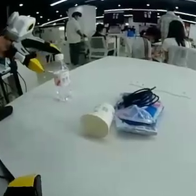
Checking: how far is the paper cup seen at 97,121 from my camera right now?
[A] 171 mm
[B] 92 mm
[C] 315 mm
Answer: [C]
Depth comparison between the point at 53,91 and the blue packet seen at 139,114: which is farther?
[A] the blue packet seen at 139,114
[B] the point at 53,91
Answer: [B]
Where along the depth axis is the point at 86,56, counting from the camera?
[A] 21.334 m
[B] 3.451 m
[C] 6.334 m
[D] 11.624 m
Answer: [B]
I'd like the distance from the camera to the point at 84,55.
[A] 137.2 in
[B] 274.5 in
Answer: [A]
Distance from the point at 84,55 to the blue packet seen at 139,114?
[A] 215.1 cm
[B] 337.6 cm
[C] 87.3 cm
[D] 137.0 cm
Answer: [B]
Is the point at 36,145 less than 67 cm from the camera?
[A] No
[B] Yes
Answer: [B]
